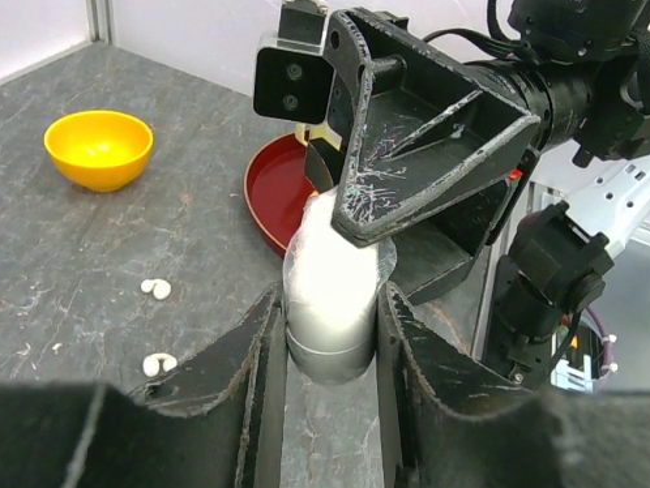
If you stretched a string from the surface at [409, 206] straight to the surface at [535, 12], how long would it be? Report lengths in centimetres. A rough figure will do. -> 15cm
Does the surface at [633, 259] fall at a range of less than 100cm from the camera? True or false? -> true
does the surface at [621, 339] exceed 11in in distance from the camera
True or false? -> true
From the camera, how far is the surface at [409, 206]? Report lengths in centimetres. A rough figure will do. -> 15cm
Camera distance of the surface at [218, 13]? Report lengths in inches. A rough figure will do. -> 31in
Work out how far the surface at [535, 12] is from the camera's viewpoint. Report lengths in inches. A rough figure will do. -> 9in
